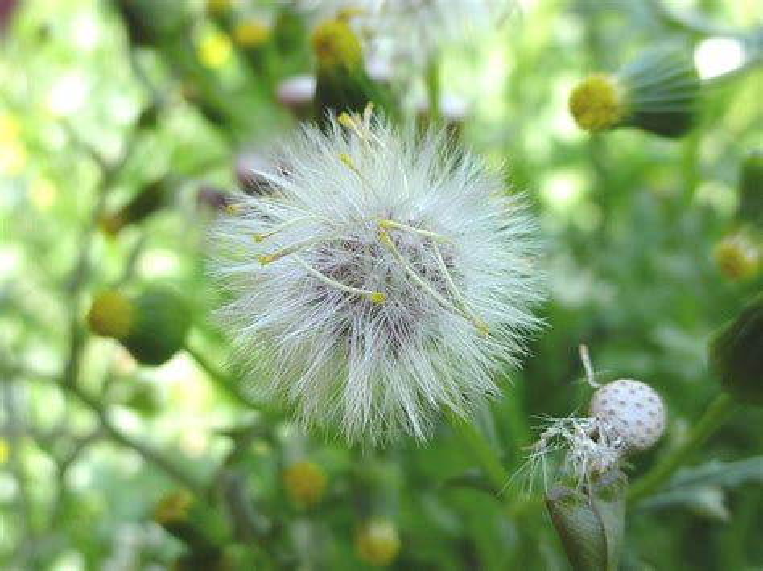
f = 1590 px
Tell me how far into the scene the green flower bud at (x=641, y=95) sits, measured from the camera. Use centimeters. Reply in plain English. The camera sees the green flower bud at (x=641, y=95) at a depth of 10.6 cm.
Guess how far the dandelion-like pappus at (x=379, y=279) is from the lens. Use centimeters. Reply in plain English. The dandelion-like pappus at (x=379, y=279) appears at a camera distance of 9.5 cm.
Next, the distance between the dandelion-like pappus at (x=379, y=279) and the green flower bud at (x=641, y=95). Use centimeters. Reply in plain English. The straight-line distance between the dandelion-like pappus at (x=379, y=279) and the green flower bud at (x=641, y=95) is 2.4 cm.
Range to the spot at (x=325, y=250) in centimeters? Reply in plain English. The spot at (x=325, y=250) has a depth from the camera of 9.7 cm.
